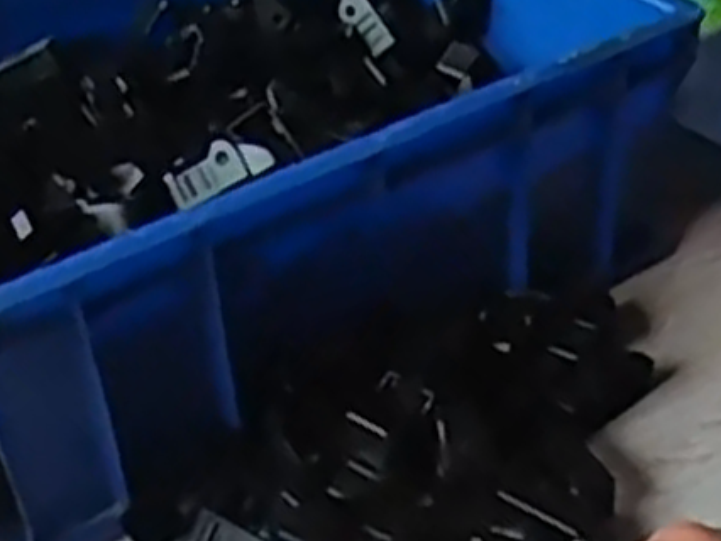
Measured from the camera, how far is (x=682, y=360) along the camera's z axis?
0.553 m

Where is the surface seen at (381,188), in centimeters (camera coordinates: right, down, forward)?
(0.8, -3.1, 48.7)

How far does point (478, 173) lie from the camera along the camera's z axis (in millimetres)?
516

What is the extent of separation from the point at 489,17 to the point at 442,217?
0.175m

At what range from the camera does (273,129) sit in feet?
1.878

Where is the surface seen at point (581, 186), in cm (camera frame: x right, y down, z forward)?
(9.5, -3.6, 55.4)

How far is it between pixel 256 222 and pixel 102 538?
0.440ft

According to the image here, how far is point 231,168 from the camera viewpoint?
510 mm

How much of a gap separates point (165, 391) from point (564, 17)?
264 millimetres

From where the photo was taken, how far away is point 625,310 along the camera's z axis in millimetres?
576

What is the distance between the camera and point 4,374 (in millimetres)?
429

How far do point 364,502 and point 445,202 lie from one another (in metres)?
0.124

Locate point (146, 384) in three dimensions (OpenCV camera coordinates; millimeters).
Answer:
(-78, 42, 472)

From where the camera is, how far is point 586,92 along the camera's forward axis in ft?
1.733

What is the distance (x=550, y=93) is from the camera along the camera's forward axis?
1.689 ft

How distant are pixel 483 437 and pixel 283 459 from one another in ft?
0.244

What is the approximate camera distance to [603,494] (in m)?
0.477

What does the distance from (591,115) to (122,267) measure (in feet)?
0.700
